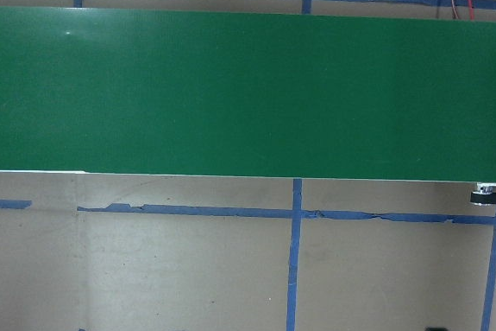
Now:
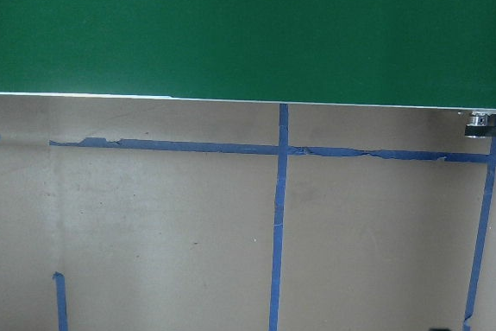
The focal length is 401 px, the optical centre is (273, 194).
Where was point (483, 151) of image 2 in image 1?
[489, 214]
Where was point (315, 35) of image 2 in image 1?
[326, 118]
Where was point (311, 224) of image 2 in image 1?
[324, 283]
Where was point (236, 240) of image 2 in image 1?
[252, 299]
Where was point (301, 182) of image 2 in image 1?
[314, 244]
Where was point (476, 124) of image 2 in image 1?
[481, 192]
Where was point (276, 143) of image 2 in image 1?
[290, 208]
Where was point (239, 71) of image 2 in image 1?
[256, 150]
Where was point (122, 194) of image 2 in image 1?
[144, 255]
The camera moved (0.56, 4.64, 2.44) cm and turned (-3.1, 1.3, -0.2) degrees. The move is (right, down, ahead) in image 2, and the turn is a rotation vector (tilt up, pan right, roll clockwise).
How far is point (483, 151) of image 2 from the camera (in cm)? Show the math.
Match in image 1: (489, 214)
Lens distortion: small
Corrected for the turn = (489, 214) rotated by (3.1, -1.3, 0.2) degrees = (477, 193)
Shift in y = 193 - 151 = 42 px
Pixels from centre = 193 - 194 = -1 px
Depth = (focal length * move down - pixels from centre * move ahead) / shift = (401 * 4.64 - (-1) * 2.44) / 42 = (1860.64 - (-2.44)) / 42 = 1863.08 / 42 = 44.4 cm
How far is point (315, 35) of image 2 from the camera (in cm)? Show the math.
Match in image 1: (326, 118)
Lens distortion: small
Corrected for the turn = (326, 118) rotated by (3.1, -1.3, 0.2) degrees = (318, 96)
Shift in y = 96 - 35 = 61 px
Pixels from centre = 96 - 194 = -98 px
Depth = (focal length * move down - pixels from centre * move ahead) / shift = (401 * 4.64 - (-98) * 2.44) / 61 = (1860.64 - (-239.12)) / 61 = 2099.76 / 61 = 34.4 cm
